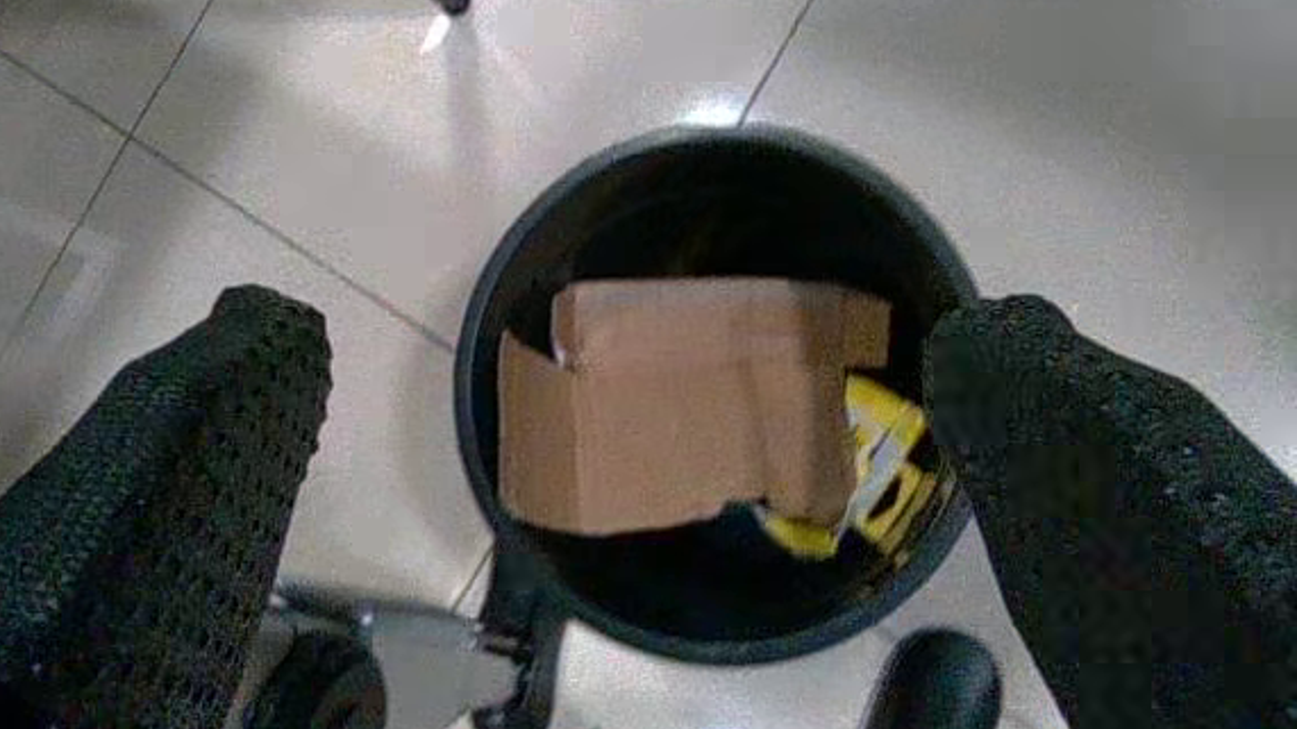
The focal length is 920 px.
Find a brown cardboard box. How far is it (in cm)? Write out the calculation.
Location: (689, 394)
Edge pixels: (501, 408), (844, 402)
Size in the image = sqrt((844 - 501)^2 + (408 - 402)^2) = 343 px
Physical size ≈ 20.0 cm
Distance from the camera = focal length * physical size / size in the image = 920 * 20.0 / 343 = 53.6 cm
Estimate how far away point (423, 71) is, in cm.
82.5
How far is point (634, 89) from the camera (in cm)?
75.3
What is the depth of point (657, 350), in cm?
53.1
